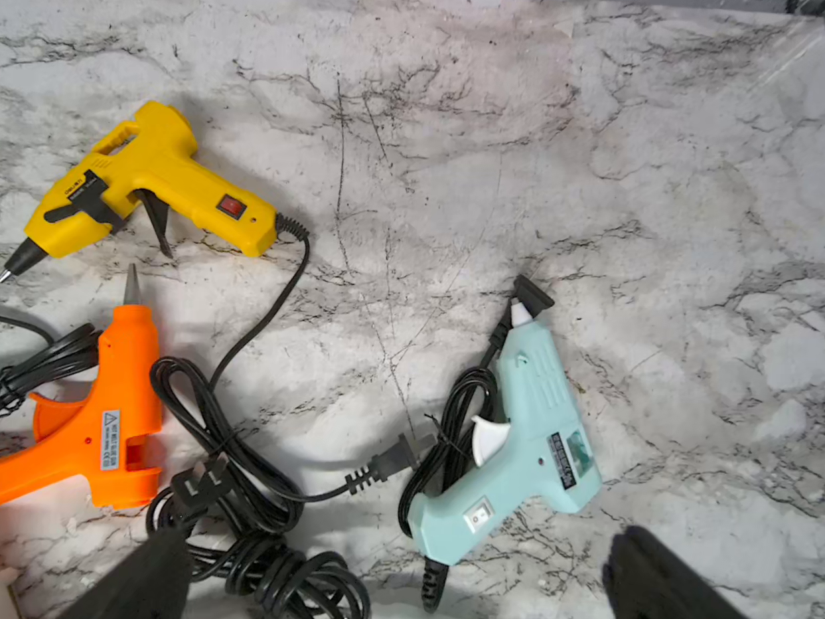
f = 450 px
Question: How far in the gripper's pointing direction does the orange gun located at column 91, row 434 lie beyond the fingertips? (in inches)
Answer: 4.7 in

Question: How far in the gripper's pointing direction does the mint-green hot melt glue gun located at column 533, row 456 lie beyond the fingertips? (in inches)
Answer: 4.8 in

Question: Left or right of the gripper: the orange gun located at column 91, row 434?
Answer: left

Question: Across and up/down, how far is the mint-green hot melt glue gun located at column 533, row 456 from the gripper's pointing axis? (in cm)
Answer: right: 7.1 cm; down: 9.0 cm

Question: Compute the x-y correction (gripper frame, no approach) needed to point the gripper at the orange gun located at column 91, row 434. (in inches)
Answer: left: 6.6 in; down: 3.0 in

